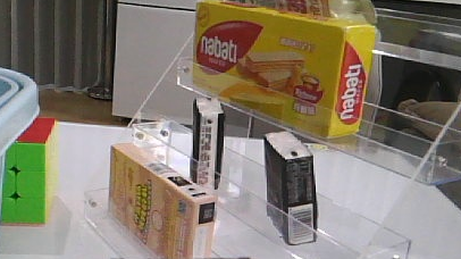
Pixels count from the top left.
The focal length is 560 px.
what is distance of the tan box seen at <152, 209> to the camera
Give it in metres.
0.513 metres.
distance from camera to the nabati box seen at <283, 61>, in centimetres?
47.8 centimetres.
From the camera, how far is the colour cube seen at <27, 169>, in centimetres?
55.4 centimetres.
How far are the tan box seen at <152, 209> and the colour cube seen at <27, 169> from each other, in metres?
0.136 metres.
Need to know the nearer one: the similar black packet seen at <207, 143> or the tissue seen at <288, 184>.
The tissue.
